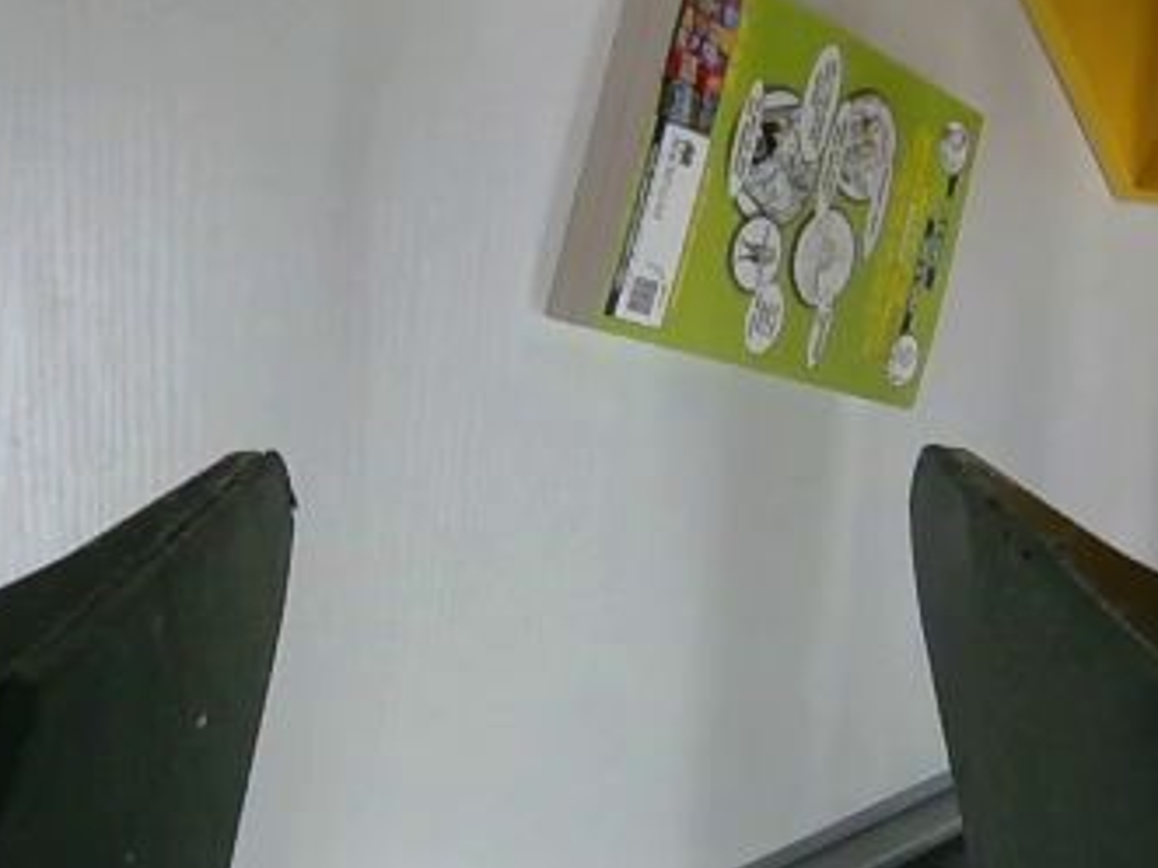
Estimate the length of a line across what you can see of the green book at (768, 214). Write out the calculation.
True size ≈ 12.8 cm
Opposite edges: (732, 360), (819, 18)
Size in the image = √((819 - 732)² + (360 - 18)²) = 353 px
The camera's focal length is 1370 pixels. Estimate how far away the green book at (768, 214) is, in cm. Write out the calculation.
Depth = focal length × true size / size in the image = 1370 × 12.8 / 353 = 49.7 cm
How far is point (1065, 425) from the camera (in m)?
0.723
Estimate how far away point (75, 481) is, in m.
0.356
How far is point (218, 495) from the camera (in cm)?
12.5
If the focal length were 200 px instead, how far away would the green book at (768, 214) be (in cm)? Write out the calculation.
Depth = focal length × true size / size in the image = 200 × 12.8 / 353 = 7.3 cm
